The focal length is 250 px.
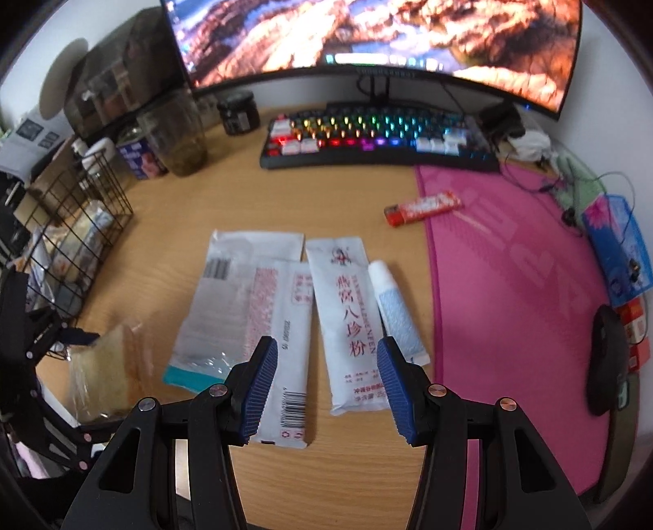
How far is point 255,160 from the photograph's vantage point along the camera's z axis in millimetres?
307

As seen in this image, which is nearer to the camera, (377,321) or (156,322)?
(377,321)

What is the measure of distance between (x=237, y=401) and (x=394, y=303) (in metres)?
0.132

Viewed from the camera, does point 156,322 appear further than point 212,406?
Yes

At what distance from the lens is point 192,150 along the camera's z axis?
11.26 inches

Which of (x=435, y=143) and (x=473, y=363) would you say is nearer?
(x=473, y=363)

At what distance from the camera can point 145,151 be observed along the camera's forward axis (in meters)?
0.275

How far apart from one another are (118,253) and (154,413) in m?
0.306

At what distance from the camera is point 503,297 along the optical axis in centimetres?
17.8

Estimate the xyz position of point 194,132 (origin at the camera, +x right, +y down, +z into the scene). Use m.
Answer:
(-0.179, -0.195, 0.270)

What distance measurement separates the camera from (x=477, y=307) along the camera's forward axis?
0.177 m

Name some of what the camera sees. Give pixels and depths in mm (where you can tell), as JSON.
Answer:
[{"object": "red lighter", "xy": [424, 208], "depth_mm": 220}, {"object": "lit keyboard", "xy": [379, 138], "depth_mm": 269}, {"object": "glass jar", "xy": [176, 135]}, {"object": "mouse", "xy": [608, 359]}, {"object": "small white tube", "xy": [398, 309], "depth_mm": 173}, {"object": "teal-edged pouch", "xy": [212, 321], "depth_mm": 185}]

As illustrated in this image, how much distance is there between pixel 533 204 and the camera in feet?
0.749

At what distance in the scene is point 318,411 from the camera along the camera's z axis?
15.4 cm

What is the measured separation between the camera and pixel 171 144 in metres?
0.260

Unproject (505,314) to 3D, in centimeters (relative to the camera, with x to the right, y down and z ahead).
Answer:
(15.2, 3.3, 17.1)

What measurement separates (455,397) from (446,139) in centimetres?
30.4

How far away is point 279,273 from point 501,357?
0.193 m
